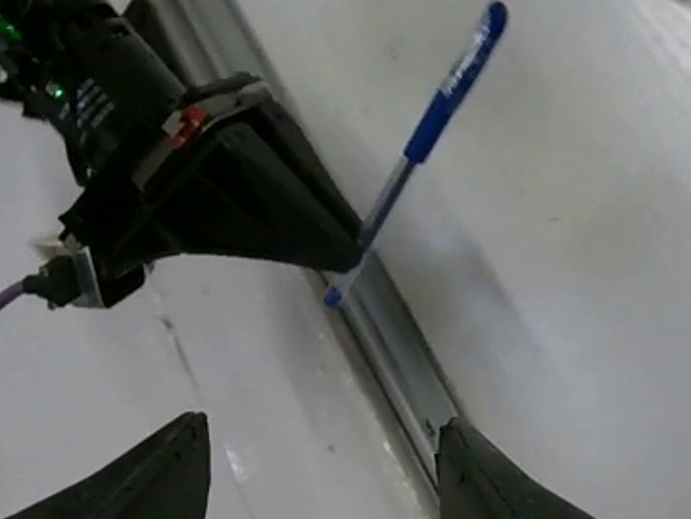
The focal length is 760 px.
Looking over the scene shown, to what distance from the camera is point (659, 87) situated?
0.399 metres

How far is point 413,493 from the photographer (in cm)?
46.7

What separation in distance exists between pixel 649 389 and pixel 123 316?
0.463 m

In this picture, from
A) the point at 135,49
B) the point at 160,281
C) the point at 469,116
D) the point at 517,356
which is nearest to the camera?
the point at 135,49

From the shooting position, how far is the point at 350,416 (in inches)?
19.87

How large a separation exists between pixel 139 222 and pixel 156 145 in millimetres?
36

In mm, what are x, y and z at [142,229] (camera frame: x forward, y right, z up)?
(338, -90, 13)

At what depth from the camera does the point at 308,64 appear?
0.563 meters

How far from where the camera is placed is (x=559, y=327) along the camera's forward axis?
1.383 feet

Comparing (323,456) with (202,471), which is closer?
(202,471)

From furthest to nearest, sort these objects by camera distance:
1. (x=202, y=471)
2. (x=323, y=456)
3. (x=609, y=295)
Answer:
(x=323, y=456) → (x=609, y=295) → (x=202, y=471)

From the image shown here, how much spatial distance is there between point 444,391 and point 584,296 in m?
0.107

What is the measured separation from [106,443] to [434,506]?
356 millimetres

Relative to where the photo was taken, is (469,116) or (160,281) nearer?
(469,116)

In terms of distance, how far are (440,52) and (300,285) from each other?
7.22 inches

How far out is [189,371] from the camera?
2.020 ft

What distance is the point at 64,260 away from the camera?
381 millimetres

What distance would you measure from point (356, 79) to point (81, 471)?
1.483ft

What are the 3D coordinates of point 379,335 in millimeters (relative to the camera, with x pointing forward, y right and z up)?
(501, 22, -51)

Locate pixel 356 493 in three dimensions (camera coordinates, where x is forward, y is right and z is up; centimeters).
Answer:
(49.5, 0.7, -15.7)

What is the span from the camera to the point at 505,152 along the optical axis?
1.489ft

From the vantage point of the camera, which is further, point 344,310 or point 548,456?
point 344,310

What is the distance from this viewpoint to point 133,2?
69.8 cm
